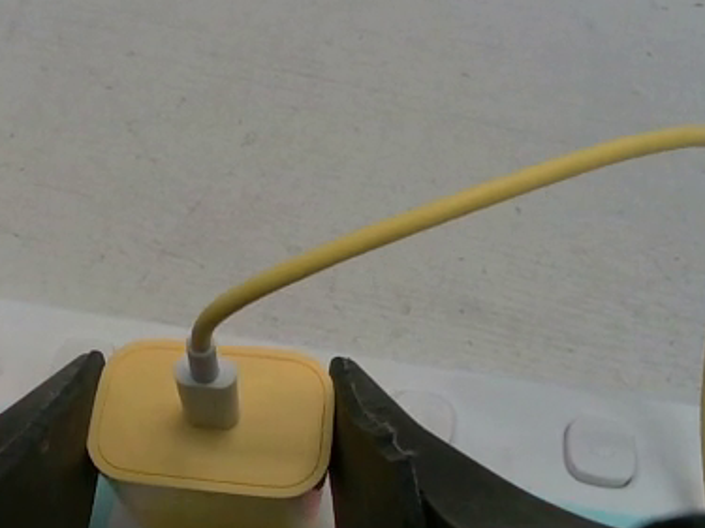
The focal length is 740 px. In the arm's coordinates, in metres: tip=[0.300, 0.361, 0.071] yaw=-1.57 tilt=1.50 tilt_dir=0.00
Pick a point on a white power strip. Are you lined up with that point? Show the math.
White power strip: at (621, 457)
Spot straight below the gripper: (213, 378)
Gap right in the image ≈ 0.092 m
Gap up in the image ≈ -0.005 m
Image right, in the arm's axes = (cos(yaw), sin(yaw)) = (cos(-1.57), sin(-1.57)) = (0.001, -1.000)
Image up, in the arm's axes = (-sin(yaw), cos(yaw)) = (1.000, 0.001)
Move = gap right × image right + gap up × image up = 0.092 × (0.001, -1.000) + (-0.005) × (1.000, 0.001) = (-0.005, -0.092) m
Goal = tip + move = (0.300, 0.361) + (-0.005, -0.092) = (0.295, 0.269) m
Length of the move = √((-0.005)² + (-0.092)²) = 0.092 m
Lined up (within 0.02 m)? 0.092 ≥ 0.02, so no
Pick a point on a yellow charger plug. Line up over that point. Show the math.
Yellow charger plug: at (207, 434)
Spot straight below the gripper: (213, 378)
Gap right in the image ≈ 0.000 m
Gap up in the image ≈ -0.019 m
Image right, in the arm's axes = (cos(yaw), sin(yaw)) = (cos(-1.57), sin(-1.57)) = (0.001, -1.000)
Image up, in the arm's axes = (-sin(yaw), cos(yaw)) = (1.000, 0.001)
Move = gap right × image right + gap up × image up = 0.000 × (0.001, -1.000) + (-0.019) × (1.000, 0.001) = (-0.019, 0.000) m
Goal = tip + move = (0.300, 0.361) + (-0.019, 0.000) = (0.281, 0.361) m
Length of the move = √((-0.019)² + 0.000²) = 0.019 m
Lined up to begin with (within 0.02 m)? 0.019 < 0.02, so yes
